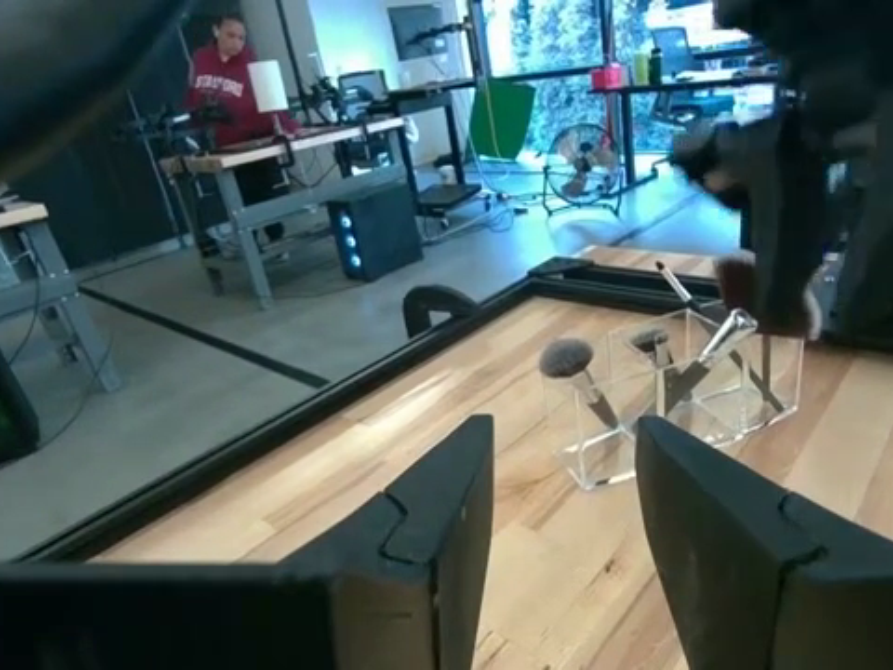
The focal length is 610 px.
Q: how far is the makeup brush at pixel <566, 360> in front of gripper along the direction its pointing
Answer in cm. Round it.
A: 25 centimetres
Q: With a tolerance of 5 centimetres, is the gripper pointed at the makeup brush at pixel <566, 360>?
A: no
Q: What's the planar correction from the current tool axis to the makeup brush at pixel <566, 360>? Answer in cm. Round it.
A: 2 centimetres to the right and 8 centimetres down
